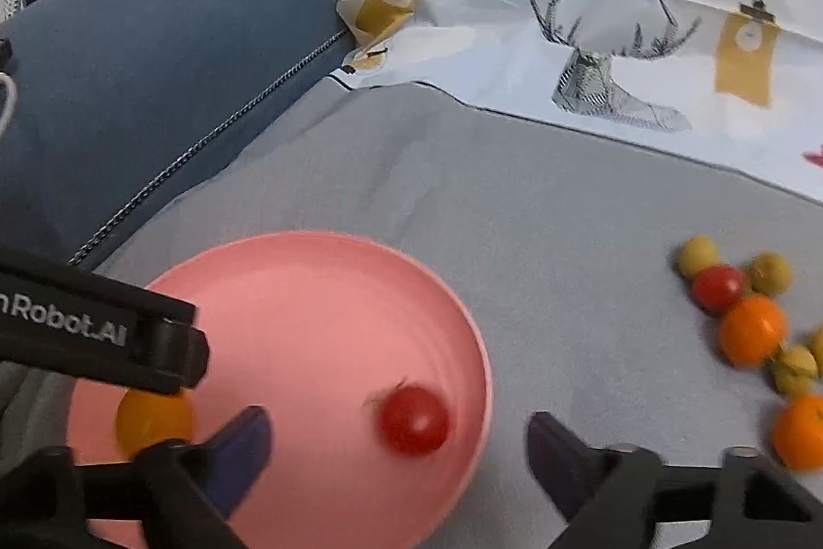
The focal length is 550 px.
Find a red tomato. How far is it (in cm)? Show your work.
Pixel: (411, 415)
Edges: (393, 390), (436, 449)
Apparent span = sqrt((436 - 393)^2 + (449 - 390)^2) = 73 px
Real span ≈ 3.1 cm
Distance = focal length * real span / apparent span = 550 * 3.1 / 73 = 23.4 cm
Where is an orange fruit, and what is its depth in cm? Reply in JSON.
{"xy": [808, 439], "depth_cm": 19.2}
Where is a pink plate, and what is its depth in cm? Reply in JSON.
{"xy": [314, 323], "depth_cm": 27.8}
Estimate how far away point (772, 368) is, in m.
0.239
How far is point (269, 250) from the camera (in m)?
0.298
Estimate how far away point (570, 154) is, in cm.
38.4
